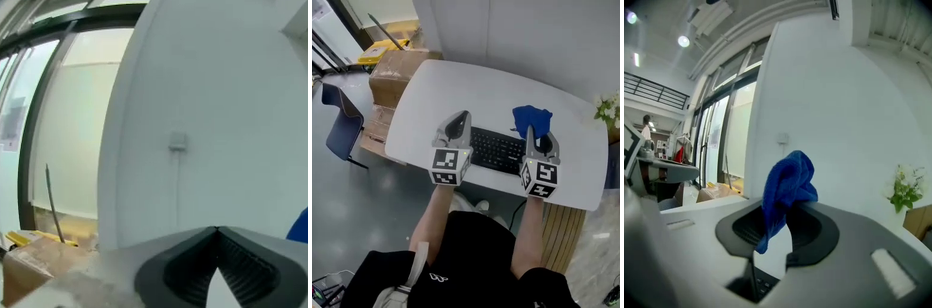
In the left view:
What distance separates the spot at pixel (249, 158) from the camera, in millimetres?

616 mm

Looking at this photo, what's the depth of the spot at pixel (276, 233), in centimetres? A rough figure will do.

52 cm

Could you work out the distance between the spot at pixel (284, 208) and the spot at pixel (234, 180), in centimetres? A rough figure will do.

36 cm

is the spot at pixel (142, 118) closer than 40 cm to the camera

no

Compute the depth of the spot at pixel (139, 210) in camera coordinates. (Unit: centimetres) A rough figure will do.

67 cm

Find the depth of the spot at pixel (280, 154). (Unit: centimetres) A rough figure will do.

58 cm

